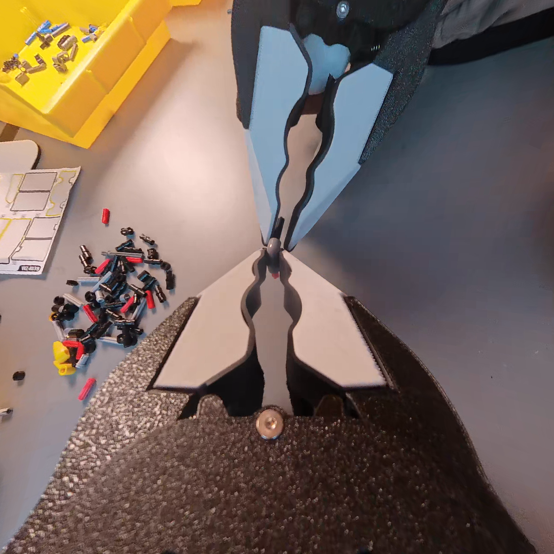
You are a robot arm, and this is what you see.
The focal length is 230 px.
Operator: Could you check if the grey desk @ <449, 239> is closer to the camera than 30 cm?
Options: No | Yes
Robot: Yes
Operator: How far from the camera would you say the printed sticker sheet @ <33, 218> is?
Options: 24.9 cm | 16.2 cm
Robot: 24.9 cm
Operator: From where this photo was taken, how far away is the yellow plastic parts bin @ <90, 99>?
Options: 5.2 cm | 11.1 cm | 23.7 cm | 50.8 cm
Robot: 23.7 cm
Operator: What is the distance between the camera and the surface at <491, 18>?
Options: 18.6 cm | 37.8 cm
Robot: 18.6 cm
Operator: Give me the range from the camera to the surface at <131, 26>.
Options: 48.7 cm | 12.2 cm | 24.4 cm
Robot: 24.4 cm
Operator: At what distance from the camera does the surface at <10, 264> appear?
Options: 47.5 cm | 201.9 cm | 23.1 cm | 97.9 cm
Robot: 23.1 cm
